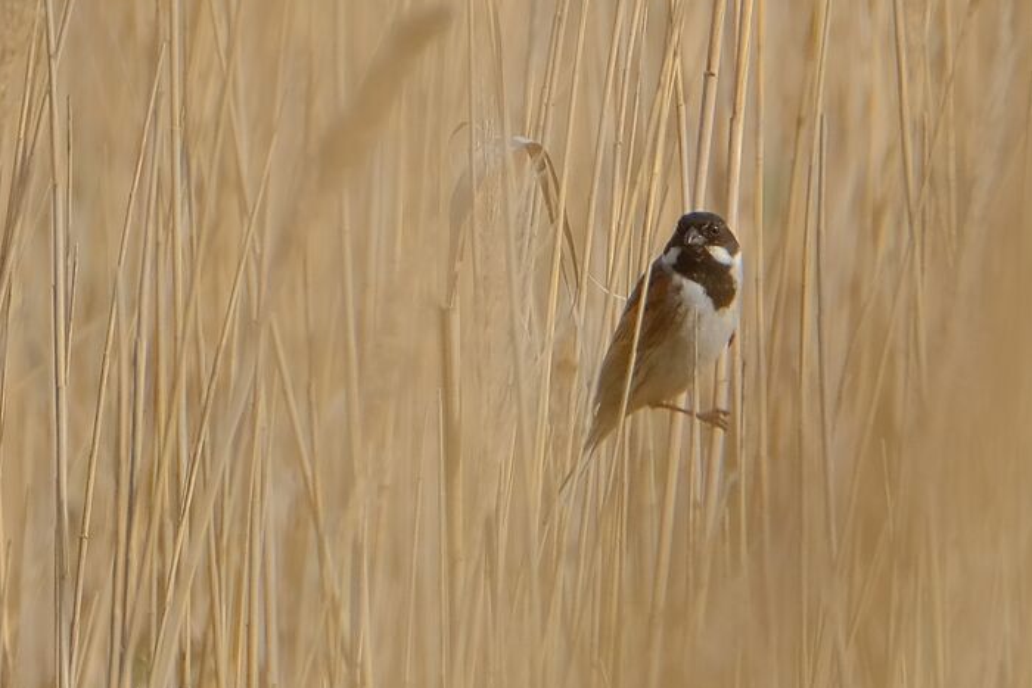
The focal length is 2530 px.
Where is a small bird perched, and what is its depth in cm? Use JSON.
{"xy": [671, 326], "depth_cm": 124.8}
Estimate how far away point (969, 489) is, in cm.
65.0
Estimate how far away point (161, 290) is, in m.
0.948
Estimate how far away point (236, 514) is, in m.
0.973
